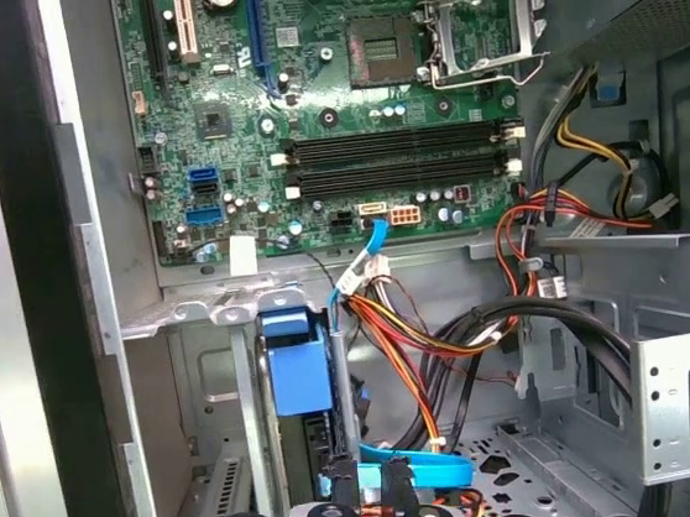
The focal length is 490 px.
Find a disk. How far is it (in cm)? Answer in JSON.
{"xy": [294, 366], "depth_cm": 18.6}
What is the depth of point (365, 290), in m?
0.336
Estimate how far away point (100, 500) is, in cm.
16.8
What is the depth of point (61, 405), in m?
0.163
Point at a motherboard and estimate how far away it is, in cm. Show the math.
Location: (346, 137)
Endpoints: (134, 134), (515, 94)
Size in pixels = sqrt((515 - 134)**2 + (134 - 94)**2) = 383 px
Real size ~ 24.9 cm
Distance from the camera = focal length * real size / size in pixels = 490 * 24.9 / 383 = 31.9 cm
